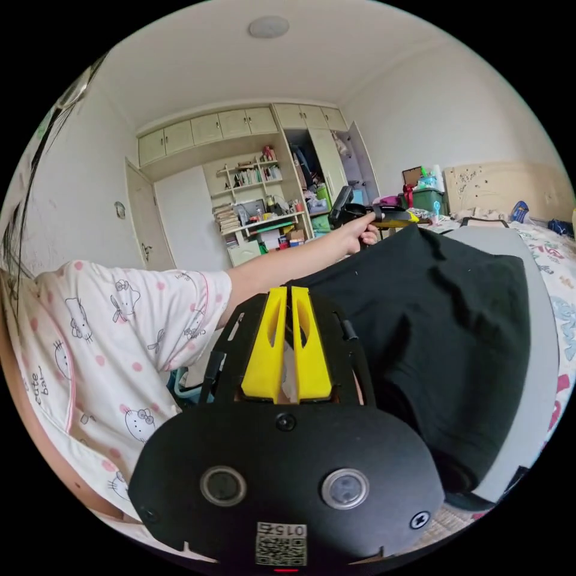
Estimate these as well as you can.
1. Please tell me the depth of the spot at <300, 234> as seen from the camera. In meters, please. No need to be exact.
3.51 m
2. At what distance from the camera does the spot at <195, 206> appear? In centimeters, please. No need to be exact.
332 cm
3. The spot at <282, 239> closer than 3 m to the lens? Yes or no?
no
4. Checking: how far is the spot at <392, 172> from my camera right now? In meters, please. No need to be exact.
2.68 m
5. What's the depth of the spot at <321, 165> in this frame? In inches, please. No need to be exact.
122 in
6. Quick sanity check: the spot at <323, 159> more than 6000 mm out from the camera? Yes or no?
no
